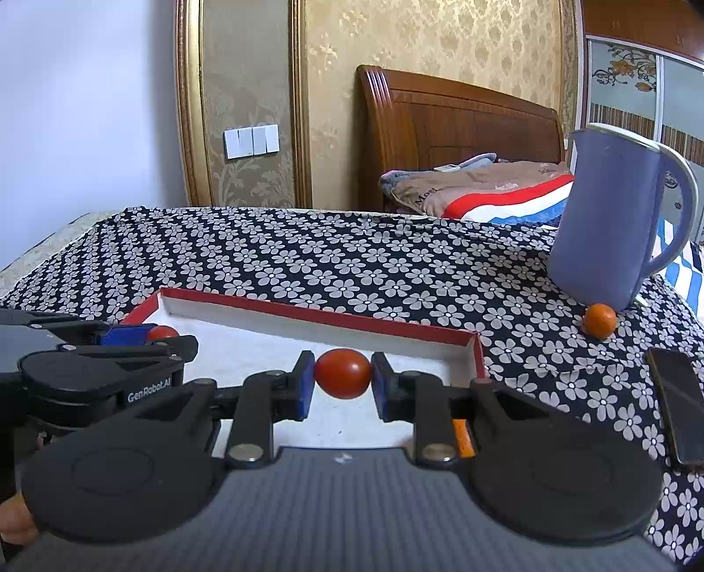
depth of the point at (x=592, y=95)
84.0 inches
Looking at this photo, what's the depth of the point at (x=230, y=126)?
34.5 inches
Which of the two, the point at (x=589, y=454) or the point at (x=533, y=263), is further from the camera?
The point at (x=533, y=263)
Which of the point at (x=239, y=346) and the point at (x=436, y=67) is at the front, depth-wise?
The point at (x=239, y=346)
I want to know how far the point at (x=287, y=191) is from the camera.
42.5 inches
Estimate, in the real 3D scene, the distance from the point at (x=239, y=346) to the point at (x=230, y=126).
32.4 inches
